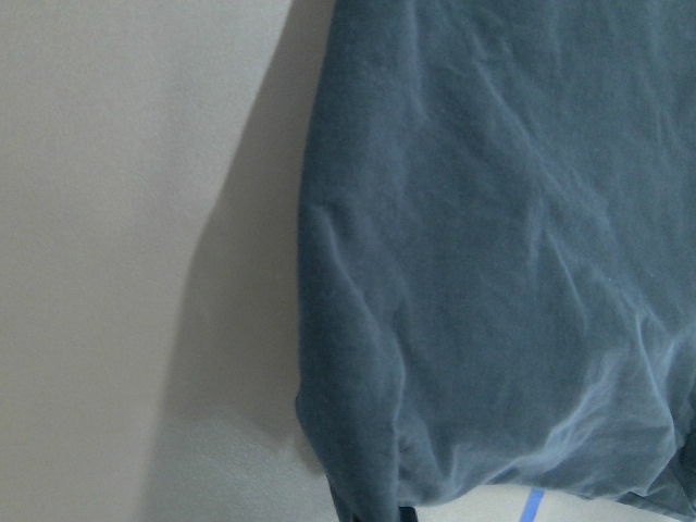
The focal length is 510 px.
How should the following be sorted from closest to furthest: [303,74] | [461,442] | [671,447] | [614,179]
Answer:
[303,74] < [461,442] < [614,179] < [671,447]

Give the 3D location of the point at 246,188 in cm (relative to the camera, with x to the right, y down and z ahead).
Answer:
(-3.1, -2.3, 15.2)

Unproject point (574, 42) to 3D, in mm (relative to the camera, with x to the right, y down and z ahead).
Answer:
(93, -91, 209)

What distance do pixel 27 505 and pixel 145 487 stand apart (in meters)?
0.030

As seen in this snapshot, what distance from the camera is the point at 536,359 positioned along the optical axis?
197 millimetres

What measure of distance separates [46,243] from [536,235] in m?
0.163

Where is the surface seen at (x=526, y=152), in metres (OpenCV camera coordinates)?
(0.068, -0.043, 0.194)

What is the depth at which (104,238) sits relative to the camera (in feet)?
0.444

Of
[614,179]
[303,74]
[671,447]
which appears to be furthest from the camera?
[671,447]

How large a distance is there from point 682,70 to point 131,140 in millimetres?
257

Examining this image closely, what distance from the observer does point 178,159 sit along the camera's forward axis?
14.2 centimetres

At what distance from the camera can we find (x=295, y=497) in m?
0.176

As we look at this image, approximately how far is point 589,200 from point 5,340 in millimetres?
217

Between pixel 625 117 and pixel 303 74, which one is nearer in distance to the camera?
pixel 303 74

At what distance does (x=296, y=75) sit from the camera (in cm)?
15.4

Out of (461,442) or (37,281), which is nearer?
(37,281)

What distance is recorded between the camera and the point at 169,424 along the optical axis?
5.95 inches

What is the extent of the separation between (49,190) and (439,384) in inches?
5.23

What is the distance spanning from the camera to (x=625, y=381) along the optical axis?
0.222 m

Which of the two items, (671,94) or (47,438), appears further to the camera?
(671,94)

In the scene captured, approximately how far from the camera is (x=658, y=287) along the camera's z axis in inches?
9.75

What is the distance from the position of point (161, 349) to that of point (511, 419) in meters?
0.128

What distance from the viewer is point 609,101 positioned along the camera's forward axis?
0.223 metres
